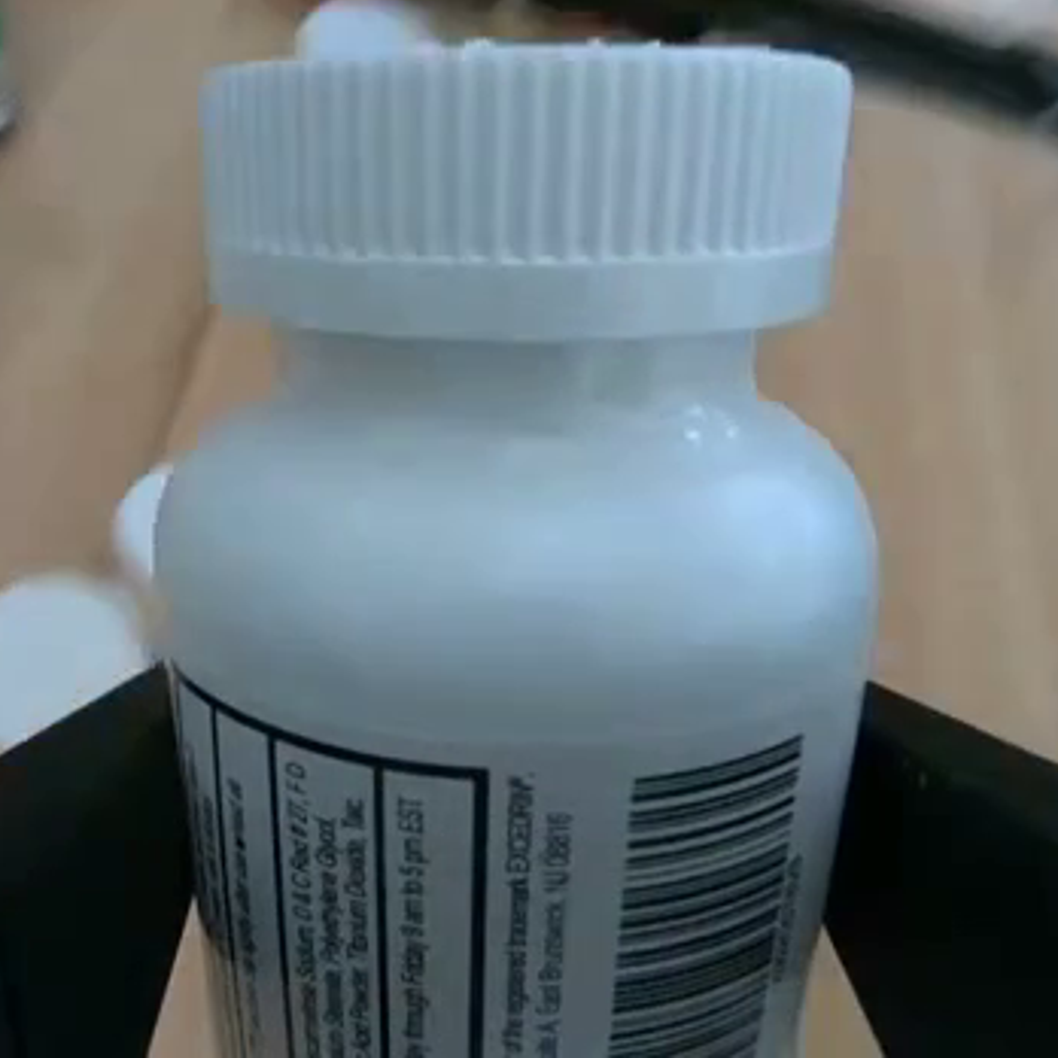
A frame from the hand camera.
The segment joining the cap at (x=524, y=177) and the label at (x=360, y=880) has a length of 50 mm.
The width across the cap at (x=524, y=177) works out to 18 mm.
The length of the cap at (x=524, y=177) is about 47 mm.
